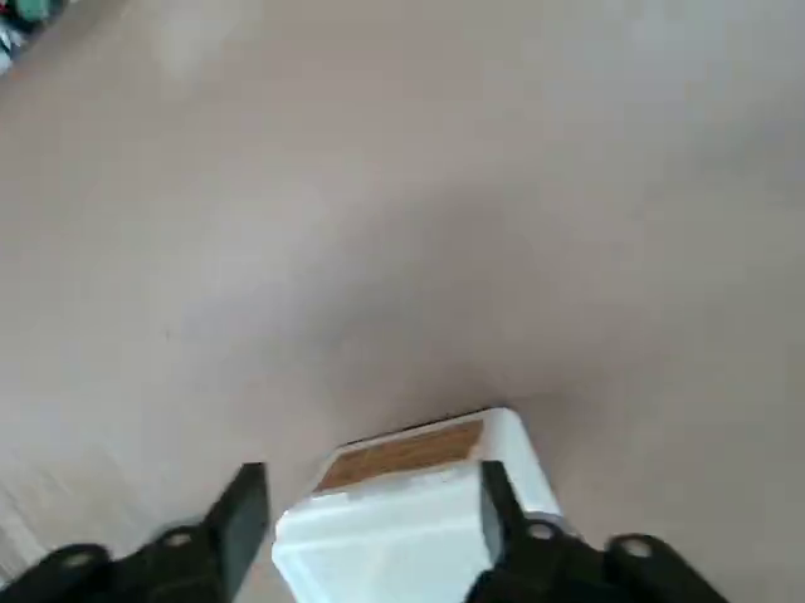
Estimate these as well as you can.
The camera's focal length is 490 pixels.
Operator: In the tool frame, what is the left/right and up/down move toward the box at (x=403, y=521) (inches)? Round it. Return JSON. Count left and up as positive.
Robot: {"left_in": 0, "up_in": -5}
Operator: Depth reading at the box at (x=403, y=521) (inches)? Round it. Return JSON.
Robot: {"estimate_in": 14}
